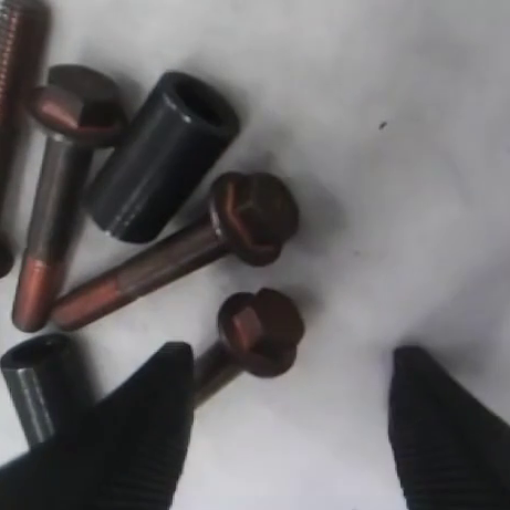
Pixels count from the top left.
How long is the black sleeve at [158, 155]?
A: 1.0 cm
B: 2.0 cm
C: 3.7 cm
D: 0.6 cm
C: 3.7 cm
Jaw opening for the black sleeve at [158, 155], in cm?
1.7 cm
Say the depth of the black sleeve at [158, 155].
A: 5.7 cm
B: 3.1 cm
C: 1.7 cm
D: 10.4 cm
D: 10.4 cm
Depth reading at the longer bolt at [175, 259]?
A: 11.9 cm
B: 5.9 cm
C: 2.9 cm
A: 11.9 cm
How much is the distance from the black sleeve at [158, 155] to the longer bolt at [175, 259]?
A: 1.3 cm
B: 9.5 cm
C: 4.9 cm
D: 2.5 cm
D: 2.5 cm
